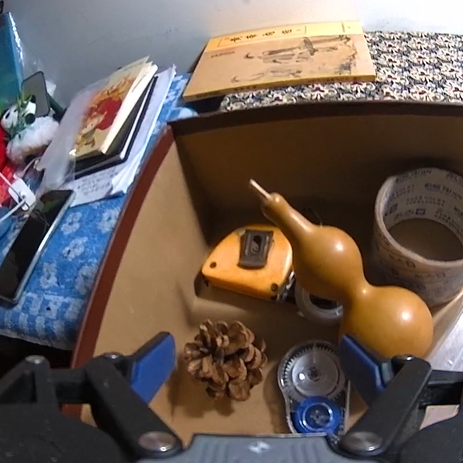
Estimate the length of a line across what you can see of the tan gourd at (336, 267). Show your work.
Physical size: about 3.7 cm
Edges: (313, 294), (356, 245)
Apparent size = sqrt((356 - 313)^2 + (294 - 245)^2) = 65 px
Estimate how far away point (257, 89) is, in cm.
41.1
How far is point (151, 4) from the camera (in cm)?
45.0
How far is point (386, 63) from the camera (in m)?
0.398
